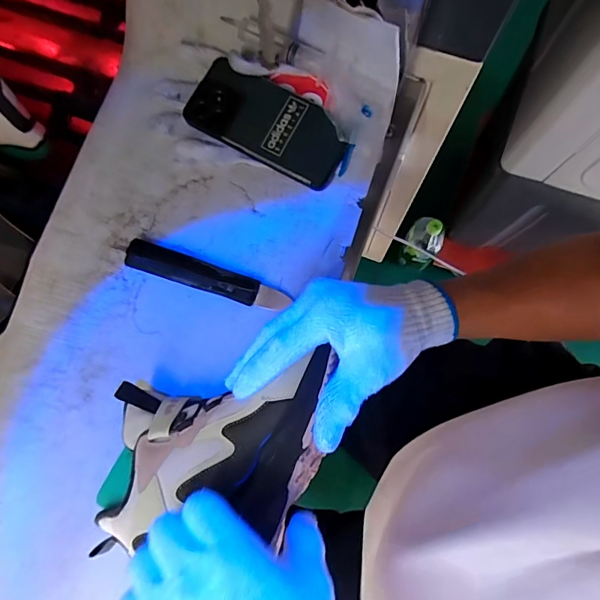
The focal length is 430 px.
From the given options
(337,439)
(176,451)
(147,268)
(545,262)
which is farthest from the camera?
(147,268)

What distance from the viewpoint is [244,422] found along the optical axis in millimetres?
319

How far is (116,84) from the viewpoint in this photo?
1.570ft

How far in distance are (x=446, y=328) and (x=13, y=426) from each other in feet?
1.295

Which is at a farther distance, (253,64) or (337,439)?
(253,64)

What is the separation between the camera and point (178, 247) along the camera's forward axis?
1.415 ft

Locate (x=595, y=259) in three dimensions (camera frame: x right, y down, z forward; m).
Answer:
(0.251, -0.035, 0.370)

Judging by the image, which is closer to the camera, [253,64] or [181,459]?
[181,459]

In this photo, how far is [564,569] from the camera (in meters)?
0.222

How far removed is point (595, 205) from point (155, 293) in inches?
26.95

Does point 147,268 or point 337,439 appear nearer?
point 337,439

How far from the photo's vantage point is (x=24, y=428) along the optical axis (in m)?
0.398

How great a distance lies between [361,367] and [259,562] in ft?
0.452

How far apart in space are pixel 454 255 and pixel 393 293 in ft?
2.523

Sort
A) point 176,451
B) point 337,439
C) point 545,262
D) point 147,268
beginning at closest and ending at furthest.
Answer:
1. point 337,439
2. point 176,451
3. point 545,262
4. point 147,268

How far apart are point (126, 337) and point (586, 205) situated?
2.334 feet

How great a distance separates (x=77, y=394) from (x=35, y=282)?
0.119 meters

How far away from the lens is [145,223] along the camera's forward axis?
1.434 ft

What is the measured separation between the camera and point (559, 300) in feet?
1.196

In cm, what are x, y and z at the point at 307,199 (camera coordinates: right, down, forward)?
(0.7, -10.2, 43.7)

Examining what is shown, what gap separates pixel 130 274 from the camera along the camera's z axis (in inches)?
16.79

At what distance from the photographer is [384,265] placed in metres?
1.089

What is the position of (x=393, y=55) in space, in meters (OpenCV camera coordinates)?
(0.084, -0.220, 0.390)
